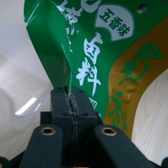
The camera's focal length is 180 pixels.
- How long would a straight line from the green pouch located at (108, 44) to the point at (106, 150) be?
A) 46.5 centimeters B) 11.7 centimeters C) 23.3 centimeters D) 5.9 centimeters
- B
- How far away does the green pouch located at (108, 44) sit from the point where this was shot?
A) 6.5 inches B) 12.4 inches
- A
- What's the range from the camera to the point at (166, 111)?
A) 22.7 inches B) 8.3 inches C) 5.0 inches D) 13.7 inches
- D
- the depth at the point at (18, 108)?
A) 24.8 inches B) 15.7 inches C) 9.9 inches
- C
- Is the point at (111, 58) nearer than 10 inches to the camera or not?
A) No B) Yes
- B
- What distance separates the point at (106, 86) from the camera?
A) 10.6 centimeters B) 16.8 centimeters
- B
